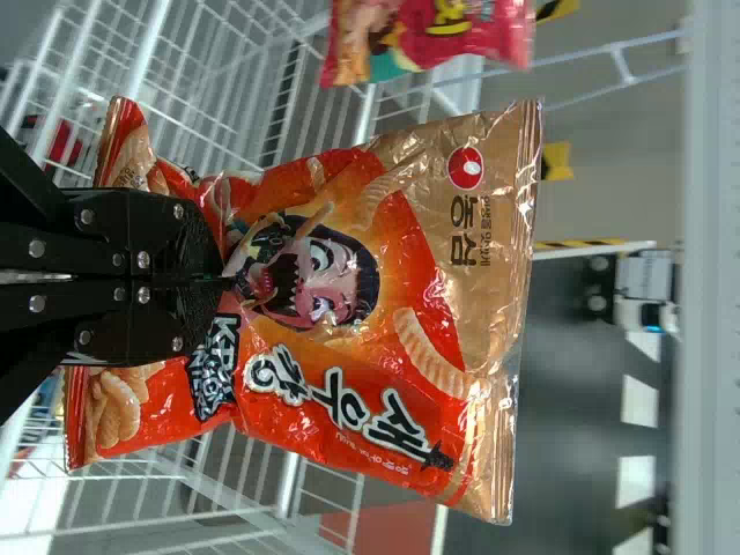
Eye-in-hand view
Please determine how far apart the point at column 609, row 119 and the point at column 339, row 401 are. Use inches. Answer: 60.6 inches
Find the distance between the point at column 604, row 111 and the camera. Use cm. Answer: 140.6 centimetres
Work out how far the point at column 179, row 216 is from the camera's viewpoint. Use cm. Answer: 15.0 centimetres
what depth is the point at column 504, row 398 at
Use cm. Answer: 16.4 centimetres
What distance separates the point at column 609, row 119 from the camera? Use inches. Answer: 55.5 inches
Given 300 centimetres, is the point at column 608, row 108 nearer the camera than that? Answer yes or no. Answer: Yes
